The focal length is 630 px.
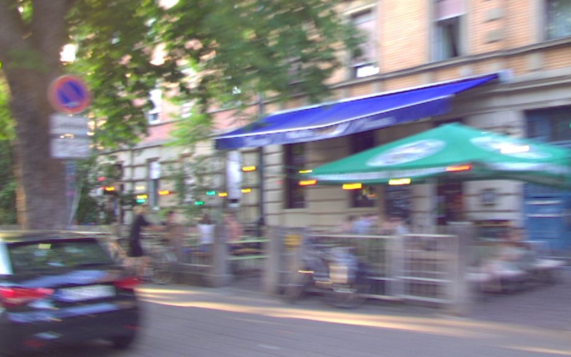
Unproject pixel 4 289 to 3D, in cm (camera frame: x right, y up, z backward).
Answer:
(-278, -109, -668)

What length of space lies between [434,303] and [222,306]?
3531 mm

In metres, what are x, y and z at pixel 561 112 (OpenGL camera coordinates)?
(6.66, 1.57, -14.68)

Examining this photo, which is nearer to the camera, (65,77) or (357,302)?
(357,302)

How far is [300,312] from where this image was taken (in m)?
9.56

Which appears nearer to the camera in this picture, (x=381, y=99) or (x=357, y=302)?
(x=357, y=302)

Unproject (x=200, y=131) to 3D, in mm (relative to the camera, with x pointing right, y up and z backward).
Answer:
(-2566, 1387, -20166)

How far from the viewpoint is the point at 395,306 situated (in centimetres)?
937

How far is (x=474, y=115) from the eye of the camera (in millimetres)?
16041

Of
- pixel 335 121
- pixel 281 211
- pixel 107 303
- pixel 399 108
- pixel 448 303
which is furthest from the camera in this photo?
pixel 281 211

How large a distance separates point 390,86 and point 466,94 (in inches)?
109

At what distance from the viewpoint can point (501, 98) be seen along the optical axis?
15619 mm

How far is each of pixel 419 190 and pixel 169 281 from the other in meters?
7.36

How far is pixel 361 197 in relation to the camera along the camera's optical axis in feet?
65.5

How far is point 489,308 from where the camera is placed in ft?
29.0

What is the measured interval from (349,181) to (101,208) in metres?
16.9

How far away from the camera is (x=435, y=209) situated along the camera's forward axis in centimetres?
1713

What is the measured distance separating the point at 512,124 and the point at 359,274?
25.7 feet

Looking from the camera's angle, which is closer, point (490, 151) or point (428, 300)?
point (428, 300)

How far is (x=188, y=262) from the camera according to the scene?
44.8ft

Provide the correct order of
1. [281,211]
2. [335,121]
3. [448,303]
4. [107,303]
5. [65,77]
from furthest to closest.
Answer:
[281,211]
[335,121]
[65,77]
[448,303]
[107,303]

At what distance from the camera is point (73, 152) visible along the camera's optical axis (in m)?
10.7

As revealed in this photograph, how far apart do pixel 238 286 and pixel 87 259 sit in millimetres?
5926
